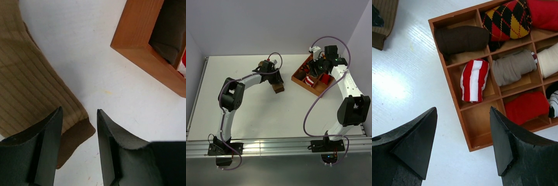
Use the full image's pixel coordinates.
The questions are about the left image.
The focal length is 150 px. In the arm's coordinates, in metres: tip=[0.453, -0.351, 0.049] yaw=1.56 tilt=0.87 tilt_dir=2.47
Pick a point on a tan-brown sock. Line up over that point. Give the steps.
Tan-brown sock: pixel (8, 69)
Spot straight below the gripper: (67, 105)
Offset right in the image ~ -0.056 m
Offset up in the image ~ 0.042 m
Image right, in the arm's axes = (cos(yaw), sin(yaw)) = (cos(1.56), sin(1.56)) = (0.011, 1.000)
Image up, in the arm's axes = (-sin(yaw), cos(yaw)) = (-1.000, 0.011)
Move = offset right * image right + offset up * image up = -0.056 * (0.011, 1.000) + 0.042 * (-1.000, 0.011) = (-0.043, -0.056) m
New position = tip + move = (0.453, -0.351) + (-0.043, -0.056) = (0.410, -0.407) m
Length of the move = sqrt((-0.043)**2 + (-0.056)**2) = 0.071 m
Already lined up (within 0.02 m)? 0.071 >= 0.02, so no
